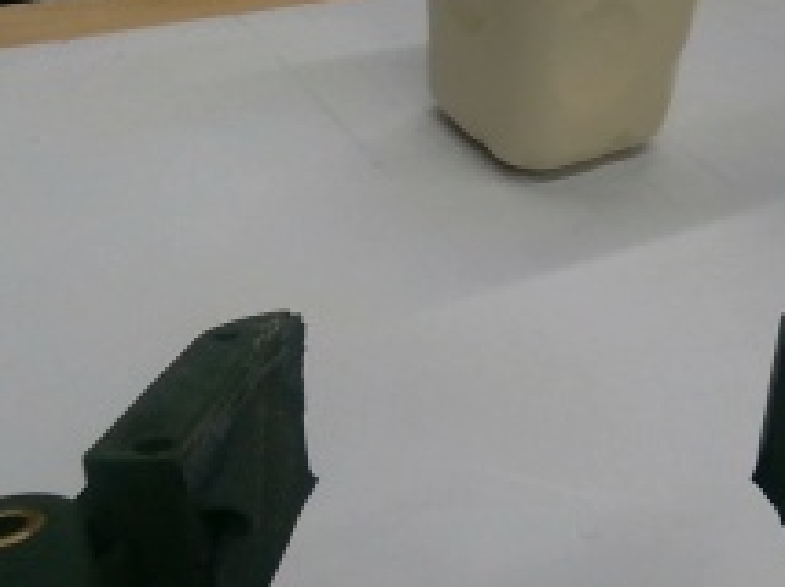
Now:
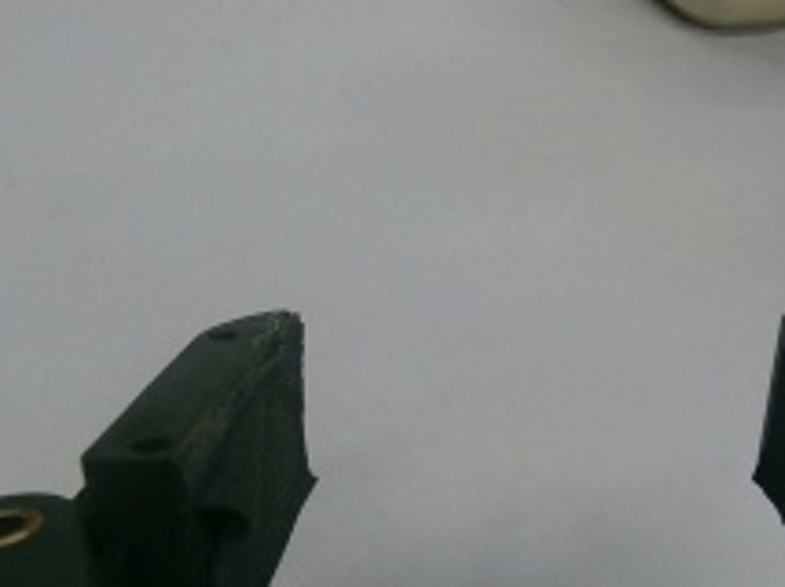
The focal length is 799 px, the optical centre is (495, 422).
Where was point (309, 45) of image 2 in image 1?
[125, 264]
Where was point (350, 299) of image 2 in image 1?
hidden
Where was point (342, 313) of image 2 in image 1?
out of view
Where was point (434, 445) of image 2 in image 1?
out of view
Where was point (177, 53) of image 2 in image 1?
out of view
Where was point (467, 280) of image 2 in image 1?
hidden
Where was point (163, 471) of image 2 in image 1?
on the gripper
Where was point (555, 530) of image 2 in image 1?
out of view
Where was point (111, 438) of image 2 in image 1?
on the gripper
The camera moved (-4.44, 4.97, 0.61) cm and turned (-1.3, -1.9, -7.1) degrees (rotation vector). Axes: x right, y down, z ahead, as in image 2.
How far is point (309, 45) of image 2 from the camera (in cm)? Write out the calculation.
Same point in image 1: (125, 264)
Lens distortion: small
Without the rotation = (125, 264) rotated by (1.3, 1.9, 7.1) degrees = (178, 205)
Shift in y = 205 − 45 = 160 px
Pixels from centre = 205 − 422 = -217 px
Depth = (focal length × move down − pixels from centre × move ahead) / shift = (799 × 4.97 − (-217) × 0.61) / 160 = (3971.03 − (-132.37)) / 160 = 4103.4 / 160 = 25.6 cm
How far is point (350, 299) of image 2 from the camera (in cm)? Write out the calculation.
Same point in image 1: hidden, so can't triangulate
Depth ≈ 18.2 cm
